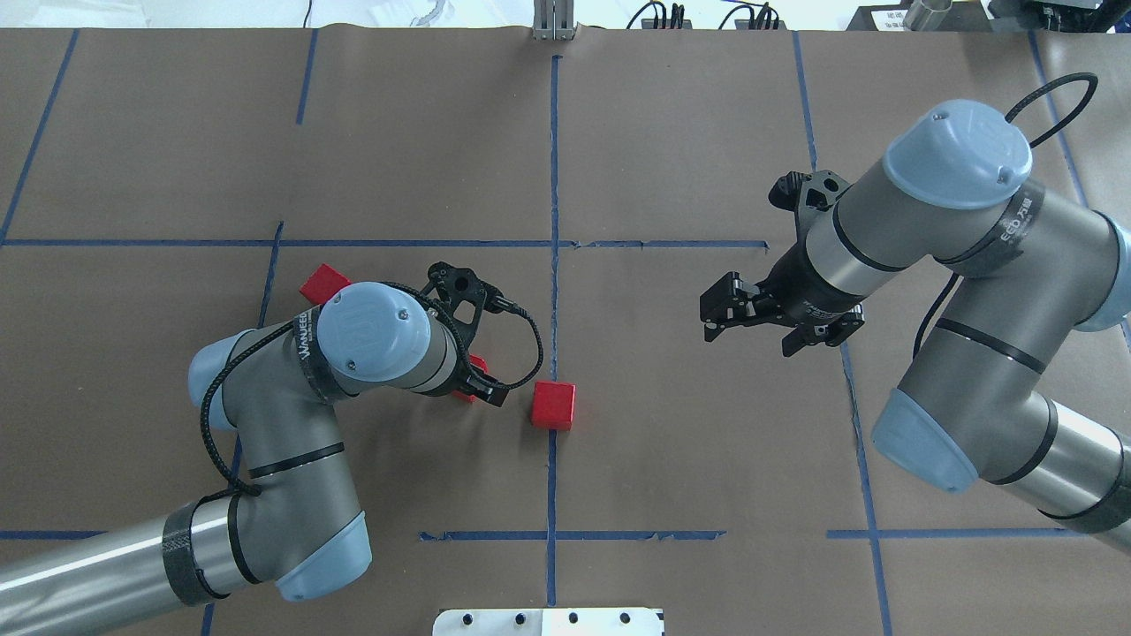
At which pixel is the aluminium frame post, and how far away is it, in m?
(551, 19), 0.993 m
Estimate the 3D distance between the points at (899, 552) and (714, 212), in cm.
50.9
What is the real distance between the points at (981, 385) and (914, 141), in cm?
17.2
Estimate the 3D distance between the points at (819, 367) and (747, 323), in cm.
28.6
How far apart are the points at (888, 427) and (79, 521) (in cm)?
90.4
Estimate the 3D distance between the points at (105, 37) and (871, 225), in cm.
121.0
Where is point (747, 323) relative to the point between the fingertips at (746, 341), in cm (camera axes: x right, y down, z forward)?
-1.8, -2.0, -6.9
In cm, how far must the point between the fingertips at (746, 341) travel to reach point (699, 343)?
17.5
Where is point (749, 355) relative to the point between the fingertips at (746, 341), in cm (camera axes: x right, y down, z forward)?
5.3, 2.6, 16.6
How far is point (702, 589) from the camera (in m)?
0.736
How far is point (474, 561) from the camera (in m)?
0.743
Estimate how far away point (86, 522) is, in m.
0.758
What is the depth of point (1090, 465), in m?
0.419
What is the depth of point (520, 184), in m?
0.933
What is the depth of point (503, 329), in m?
0.852
